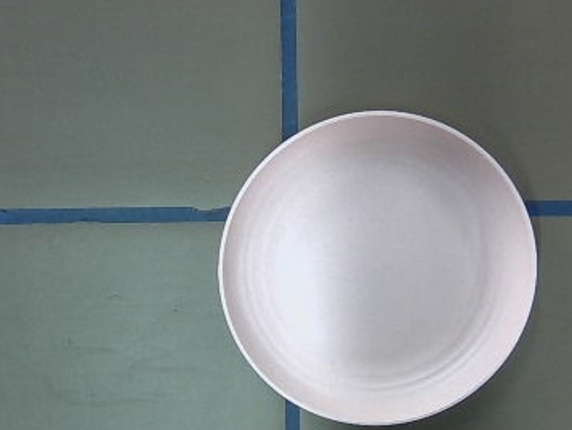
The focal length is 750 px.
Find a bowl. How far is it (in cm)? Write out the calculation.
Location: (378, 265)
Edge pixels: (265, 379), (488, 156)
Size in pixels = √((488 - 265)² + (379 - 156)²) = 315 px
Actual size ≈ 19.7 cm
Depth = focal length · actual size / size in pixels = 750 · 19.7 / 315 = 46.9 cm
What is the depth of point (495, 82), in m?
0.467
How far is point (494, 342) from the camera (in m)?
0.476
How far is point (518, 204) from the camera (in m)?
0.452
